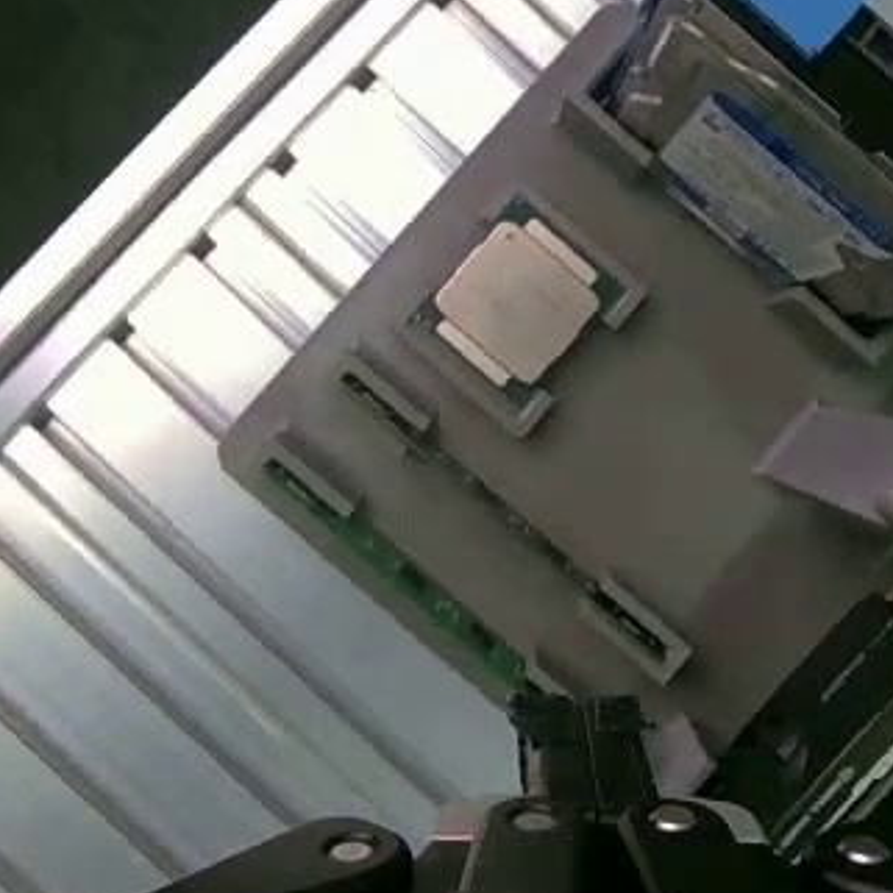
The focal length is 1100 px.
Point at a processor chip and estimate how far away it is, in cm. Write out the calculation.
Location: (518, 299)
Endpoints: (468, 357), (567, 248)
Size in pixels = sqrt((567 - 468)^2 + (357 - 248)^2) = 147 px
True size ≈ 4.8 cm
Depth = focal length * true size / size in pixels = 1100 * 4.8 / 147 = 35.9 cm
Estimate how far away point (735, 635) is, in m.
0.37
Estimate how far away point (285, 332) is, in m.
0.38
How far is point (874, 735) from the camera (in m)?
0.29
